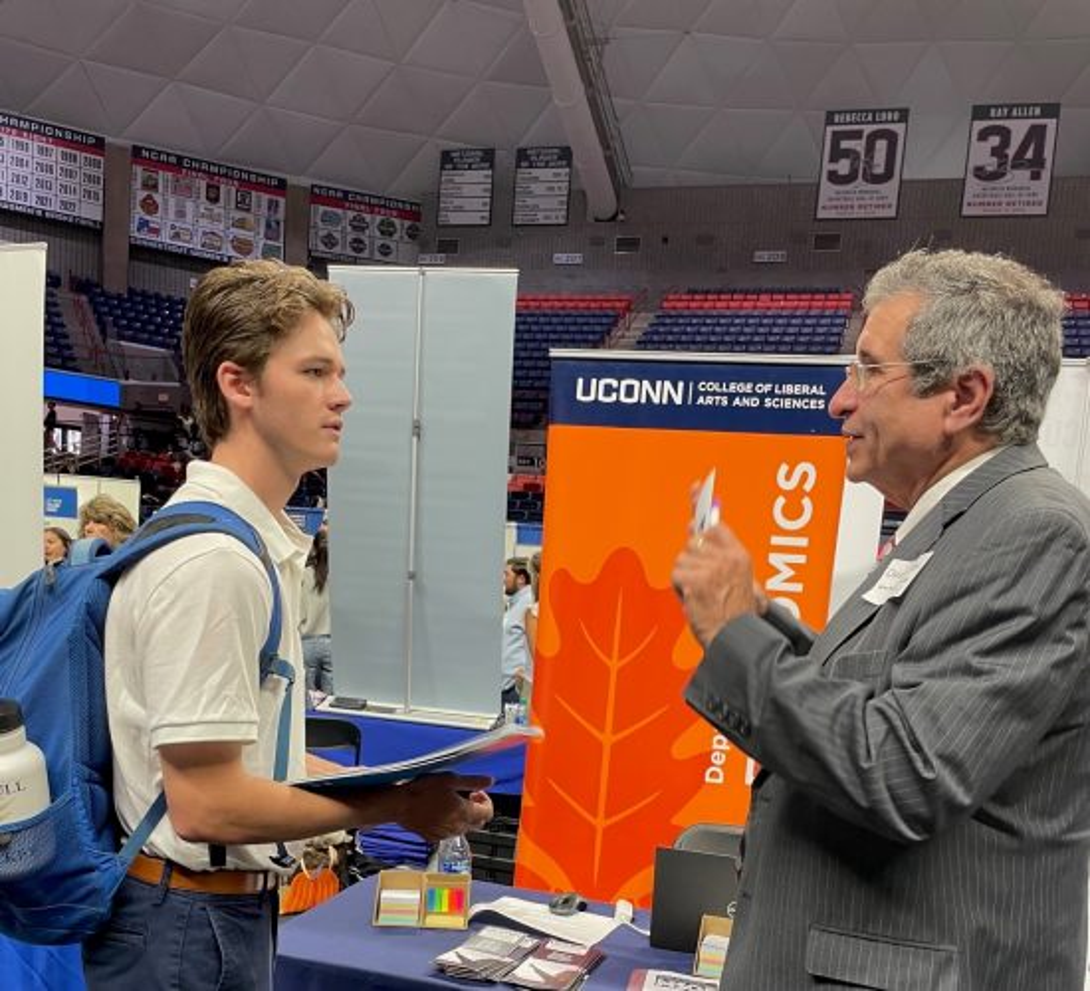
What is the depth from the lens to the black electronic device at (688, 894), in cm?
223.0
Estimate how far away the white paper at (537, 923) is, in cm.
236.9
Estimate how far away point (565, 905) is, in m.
2.457
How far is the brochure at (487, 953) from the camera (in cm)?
213.3
